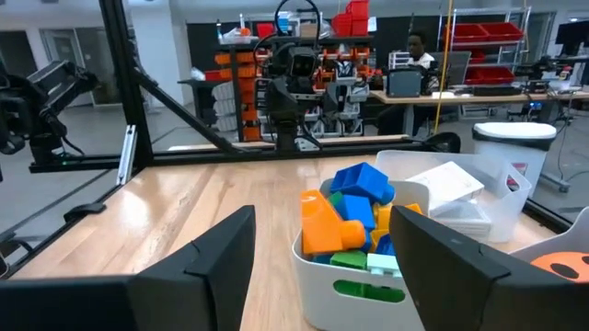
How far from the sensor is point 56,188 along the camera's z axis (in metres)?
2.733

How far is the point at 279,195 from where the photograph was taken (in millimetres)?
554

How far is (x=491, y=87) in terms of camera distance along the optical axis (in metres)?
2.307

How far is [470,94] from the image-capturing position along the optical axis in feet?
7.489

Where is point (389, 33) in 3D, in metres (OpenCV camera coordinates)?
(1.404, -2.013, 4.466)

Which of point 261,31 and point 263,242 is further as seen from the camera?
point 261,31

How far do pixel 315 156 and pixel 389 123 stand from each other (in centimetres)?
198.5

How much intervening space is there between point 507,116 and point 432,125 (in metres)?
1.894

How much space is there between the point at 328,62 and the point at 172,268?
90.89 inches

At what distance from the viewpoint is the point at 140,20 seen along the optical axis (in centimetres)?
405.9

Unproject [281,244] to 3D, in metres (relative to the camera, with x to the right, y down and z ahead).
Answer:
(-0.021, 0.105, 0.409)

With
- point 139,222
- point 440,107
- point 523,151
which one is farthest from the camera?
point 440,107

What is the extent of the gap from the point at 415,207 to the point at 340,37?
2068mm

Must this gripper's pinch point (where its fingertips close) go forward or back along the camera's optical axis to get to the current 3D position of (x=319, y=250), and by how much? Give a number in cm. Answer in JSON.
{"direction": "forward", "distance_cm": 16.8}

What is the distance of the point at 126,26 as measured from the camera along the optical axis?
65.3 centimetres

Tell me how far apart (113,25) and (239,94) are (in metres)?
2.079

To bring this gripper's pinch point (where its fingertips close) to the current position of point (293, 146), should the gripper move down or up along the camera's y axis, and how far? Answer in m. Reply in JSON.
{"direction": "up", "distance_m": 0.070}

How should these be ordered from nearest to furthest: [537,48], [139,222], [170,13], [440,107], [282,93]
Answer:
[139,222]
[282,93]
[440,107]
[170,13]
[537,48]

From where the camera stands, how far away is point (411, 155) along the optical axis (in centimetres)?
51.3

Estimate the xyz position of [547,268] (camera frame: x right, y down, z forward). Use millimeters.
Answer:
(188, 76, 222)

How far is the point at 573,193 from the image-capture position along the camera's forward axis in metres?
2.321

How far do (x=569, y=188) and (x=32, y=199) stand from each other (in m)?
4.443

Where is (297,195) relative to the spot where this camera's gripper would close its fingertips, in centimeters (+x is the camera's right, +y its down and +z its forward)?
(-0.8, 3.3, 44.2)

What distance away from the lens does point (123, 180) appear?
0.641 m

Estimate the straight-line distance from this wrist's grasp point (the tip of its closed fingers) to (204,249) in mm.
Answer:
50
